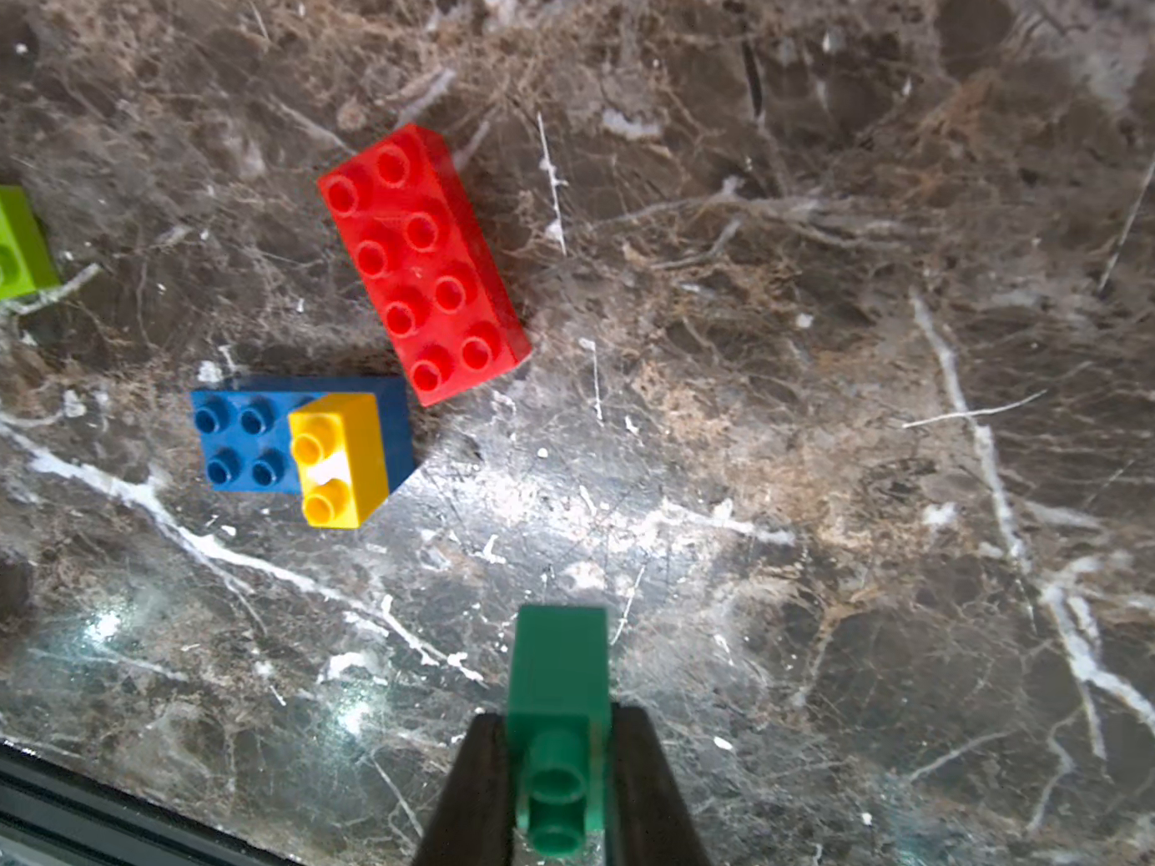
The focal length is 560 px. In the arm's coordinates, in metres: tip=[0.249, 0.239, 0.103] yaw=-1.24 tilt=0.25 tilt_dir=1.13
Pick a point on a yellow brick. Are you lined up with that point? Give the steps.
Yellow brick: pixel (338, 459)
Spot straight below the gripper: (562, 741)
Gap right in the picture: about -0.072 m
Gap up in the picture: about 0.022 m
Picture right, in the arm's axes = (cos(yaw), sin(yaw)) = (cos(-1.24), sin(-1.24)) = (0.325, -0.946)
Picture up, in the arm's axes = (-sin(yaw), cos(yaw)) = (0.946, 0.325)
Move = gap right * picture right + gap up * picture up = -0.072 * (0.325, -0.946) + 0.022 * (0.946, 0.325) = (-0.003, 0.075) m
New position = tip + move = (0.249, 0.239) + (-0.003, 0.075) = (0.246, 0.314) m
Distance to move = sqrt((-0.003)^2 + 0.075^2) = 0.075 m
Lined up (within 0.02 m)? 0.075 >= 0.02, so no
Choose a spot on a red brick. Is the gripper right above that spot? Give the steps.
Red brick: pixel (424, 264)
Spot straight below the gripper: (562, 741)
Gap right in the picture: about -0.052 m
Gap up in the picture: about 0.070 m
Picture right, in the arm's axes = (cos(yaw), sin(yaw)) = (cos(-1.24), sin(-1.24)) = (0.325, -0.946)
Picture up, in the arm's axes = (-sin(yaw), cos(yaw)) = (0.946, 0.325)
Move = gap right * picture right + gap up * picture up = -0.052 * (0.325, -0.946) + 0.070 * (0.946, 0.325) = (0.049, 0.072) m
New position = tip + move = (0.249, 0.239) + (0.049, 0.072) = (0.298, 0.311) m
Distance to move = sqrt(0.049^2 + 0.072^2) = 0.087 m
Lined up (within 0.02 m)? 0.087 >= 0.02, so no
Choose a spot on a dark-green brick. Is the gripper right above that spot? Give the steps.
Dark-green brick: pixel (559, 667)
Spot straight below the gripper: (562, 741)
Gap right in the picture: about 0.000 m
Gap up in the picture: about 0.015 m
Picture right, in the arm's axes = (cos(yaw), sin(yaw)) = (cos(-1.24), sin(-1.24)) = (0.325, -0.946)
Picture up, in the arm's axes = (-sin(yaw), cos(yaw)) = (0.946, 0.325)
Move = gap right * picture right + gap up * picture up = 0.000 * (0.325, -0.946) + 0.015 * (0.946, 0.325) = (0.014, 0.005) m
New position = tip + move = (0.249, 0.239) + (0.014, 0.005) = (0.263, 0.244) m
Distance to move = sqrt(0.014^2 + 0.005^2) = 0.015 m
Lined up (within 0.02 m)? 0.015 < 0.02, so yes
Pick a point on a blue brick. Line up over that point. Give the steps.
Blue brick: pixel (245, 446)
Spot straight below the gripper: (562, 741)
Gap right in the picture: about -0.117 m
Gap up in the picture: about 0.016 m
Picture right, in the arm's axes = (cos(yaw), sin(yaw)) = (cos(-1.24), sin(-1.24)) = (0.325, -0.946)
Picture up, in the arm's axes = (-sin(yaw), cos(yaw)) = (0.946, 0.325)
Move = gap right * picture right + gap up * picture up = -0.117 * (0.325, -0.946) + 0.016 * (0.946, 0.325) = (-0.023, 0.116) m
New position = tip + move = (0.249, 0.239) + (-0.023, 0.116) = (0.226, 0.355) m
Distance to move = sqrt((-0.023)^2 + 0.116^2) = 0.118 m
Lined up already (within 0.02 m)? 0.118 >= 0.02, so no
